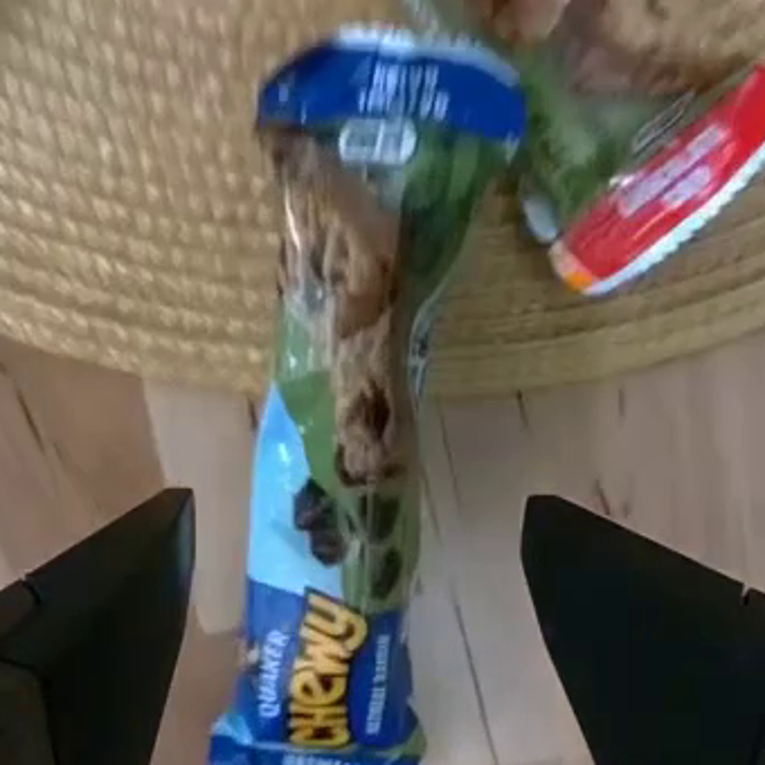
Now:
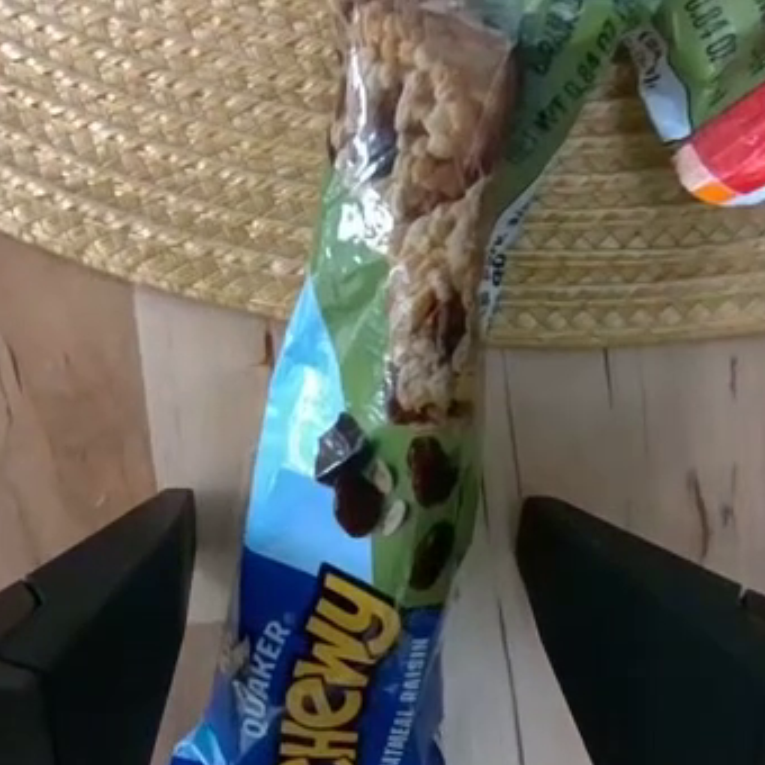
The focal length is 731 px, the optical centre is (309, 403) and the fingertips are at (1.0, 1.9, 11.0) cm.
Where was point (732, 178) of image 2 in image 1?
[595, 264]
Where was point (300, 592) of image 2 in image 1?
[292, 608]
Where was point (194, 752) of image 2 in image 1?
[228, 730]
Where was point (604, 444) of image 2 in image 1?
[524, 464]
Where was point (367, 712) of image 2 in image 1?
[351, 691]
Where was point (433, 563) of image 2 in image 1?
[388, 579]
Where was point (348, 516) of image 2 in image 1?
[320, 552]
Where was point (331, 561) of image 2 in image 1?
[312, 584]
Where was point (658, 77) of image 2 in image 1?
[530, 192]
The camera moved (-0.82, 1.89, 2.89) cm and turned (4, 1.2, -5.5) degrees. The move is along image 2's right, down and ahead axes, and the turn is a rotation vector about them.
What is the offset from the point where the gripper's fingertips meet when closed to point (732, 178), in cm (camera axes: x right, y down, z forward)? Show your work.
In image 1: (595, 264)
Lens distortion: small
Without the rotation = (595, 264) rotated by (-4, -1.2, 5.5) degrees = (584, 344)
Parallax in y = 344 - 178 = 166 px
Pixels from centre = 344 - 403 = -59 px
Depth = (focal length · move down - pixels from centre · move ahead) / parallax = (731 · 1.89 - (-59) · 2.89) / 166 = (1381.59 - (-170.51)) / 166 = 1552.1 / 166 = 9.3 cm
Right of the camera = (x - centre x) · depth / focal length = (732 - 309) · 9.3 / 731 = 5.4 cm
Down from the camera = (y - centre y) · depth / focal length = (178 - 403) · 9.3 / 731 = -2.9 cm
Offset = (right, down, depth) - fingertips = (5.4, -2.9, 9.3) - (1.0, 1.9, 11.0) = (4.4, -4.8, -1.7) cm
Would closing now pinch that exact spot? no
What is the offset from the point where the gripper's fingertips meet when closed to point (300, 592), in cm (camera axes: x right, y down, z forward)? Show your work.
In image 1: (292, 608)
Lens distortion: small
Without the rotation = (292, 608) rotated by (-4, -1.2, 5.5) degrees = (254, 661)
Parallax in y = 661 - 592 = 69 px
Pixels from centre = 661 - 403 = 258 px
Depth = (focal length · move down - pixels from centre · move ahead) / parallax = (731 · 1.89 - 258 · 2.89) / 69 = (1381.59 - 745.62) / 69 = 635.97 / 69 = 9.2 cm
Right of the camera = (x - centre x) · depth / focal length = (300 - 309) · 9.2 / 731 = -0.1 cm
Down from the camera = (y - centre y) · depth / focal length = (592 - 403) · 9.2 / 731 = 2.4 cm
Offset = (right, down, depth) - fingertips = (-0.1, 2.4, 9.2) - (1.0, 1.9, 11.0) = (-1.1, 0.5, -1.8) cm
Would closing now pinch that exact spot? yes
